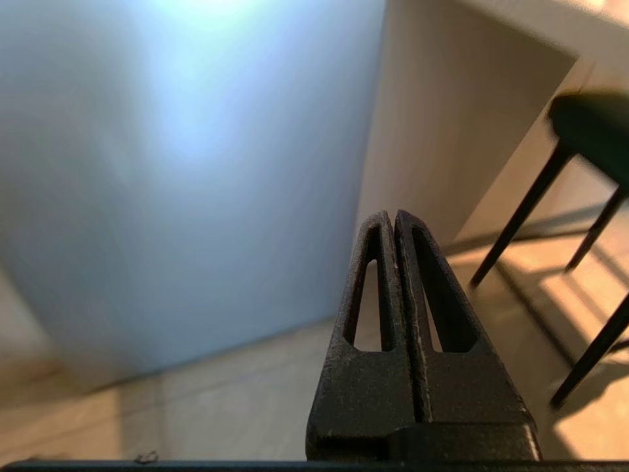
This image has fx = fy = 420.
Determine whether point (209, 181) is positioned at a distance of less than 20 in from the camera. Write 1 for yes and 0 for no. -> 0
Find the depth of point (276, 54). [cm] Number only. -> 62.3
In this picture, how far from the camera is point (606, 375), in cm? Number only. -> 106.1
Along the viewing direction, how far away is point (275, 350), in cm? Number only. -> 108.2
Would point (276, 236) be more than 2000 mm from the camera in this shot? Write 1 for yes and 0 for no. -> 0
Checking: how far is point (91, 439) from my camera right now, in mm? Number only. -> 939
